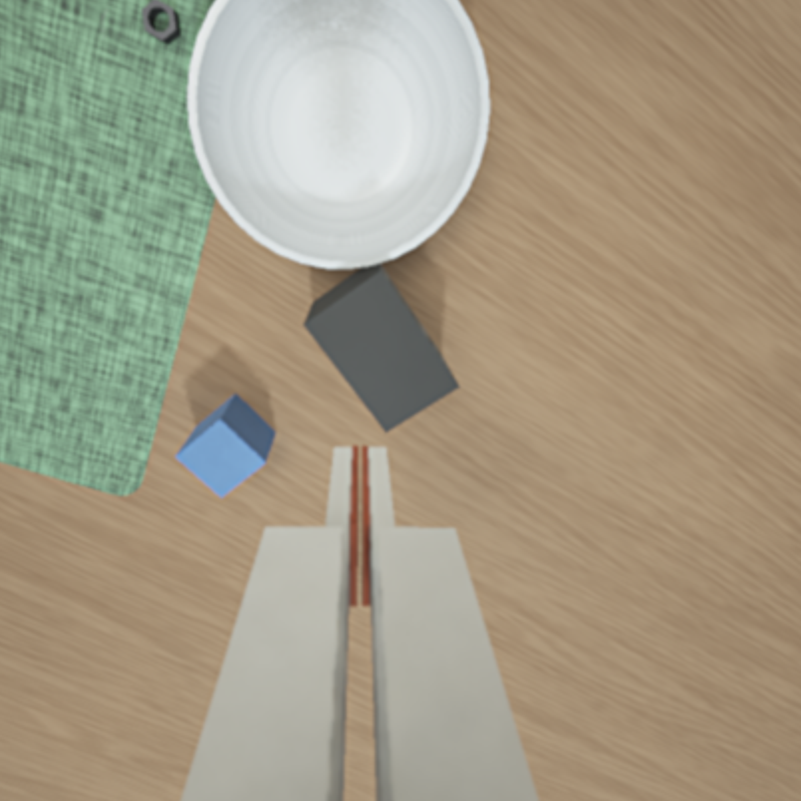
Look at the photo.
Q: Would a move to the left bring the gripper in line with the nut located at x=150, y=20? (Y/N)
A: Y.
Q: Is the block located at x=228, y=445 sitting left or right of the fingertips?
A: left
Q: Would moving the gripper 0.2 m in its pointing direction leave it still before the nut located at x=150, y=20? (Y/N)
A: N.
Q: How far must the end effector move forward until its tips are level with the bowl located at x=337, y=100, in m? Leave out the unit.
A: 0.105
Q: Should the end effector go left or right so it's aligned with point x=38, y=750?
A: left
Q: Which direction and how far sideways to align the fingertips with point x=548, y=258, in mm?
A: 94 to the right
